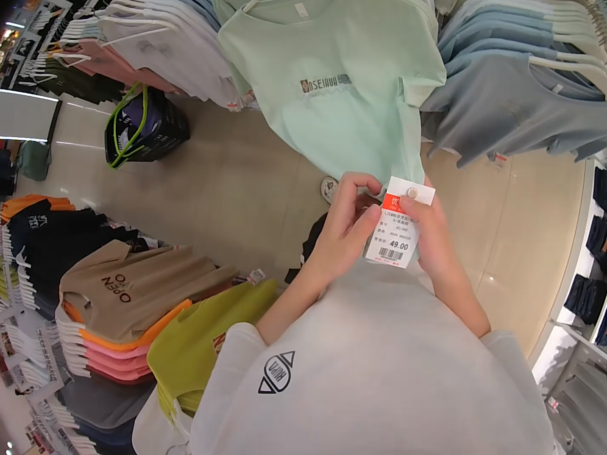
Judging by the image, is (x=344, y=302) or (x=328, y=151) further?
(x=328, y=151)

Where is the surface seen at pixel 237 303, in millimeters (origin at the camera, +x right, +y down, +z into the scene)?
(-220, 244, 812)

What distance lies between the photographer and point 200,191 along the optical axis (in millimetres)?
1549

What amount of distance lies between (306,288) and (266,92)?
0.448 m

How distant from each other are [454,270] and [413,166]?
0.117 m

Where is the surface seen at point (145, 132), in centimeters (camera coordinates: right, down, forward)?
(-86.3, -51.4, 115.3)

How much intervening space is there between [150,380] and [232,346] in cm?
53.3

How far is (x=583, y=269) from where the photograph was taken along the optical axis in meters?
0.836

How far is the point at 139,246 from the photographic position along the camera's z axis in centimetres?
111.4

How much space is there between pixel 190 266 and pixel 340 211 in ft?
3.090

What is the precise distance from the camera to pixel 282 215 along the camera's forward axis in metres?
1.458

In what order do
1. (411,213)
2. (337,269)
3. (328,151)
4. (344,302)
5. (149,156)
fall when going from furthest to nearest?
(149,156)
(328,151)
(344,302)
(337,269)
(411,213)

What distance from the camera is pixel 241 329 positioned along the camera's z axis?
1.120 ft

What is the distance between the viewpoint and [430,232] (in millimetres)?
216

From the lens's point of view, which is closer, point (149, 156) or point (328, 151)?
point (328, 151)

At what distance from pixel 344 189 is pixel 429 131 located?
70.6cm

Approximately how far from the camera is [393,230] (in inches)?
9.56

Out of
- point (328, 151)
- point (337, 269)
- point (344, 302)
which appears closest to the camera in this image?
point (337, 269)

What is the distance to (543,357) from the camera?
0.956m

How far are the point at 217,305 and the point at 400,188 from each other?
0.702m

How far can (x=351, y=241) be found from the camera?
253 mm

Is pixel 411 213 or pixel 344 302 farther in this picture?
pixel 344 302

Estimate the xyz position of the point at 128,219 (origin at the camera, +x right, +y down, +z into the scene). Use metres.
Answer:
(-1.263, -0.079, 1.561)
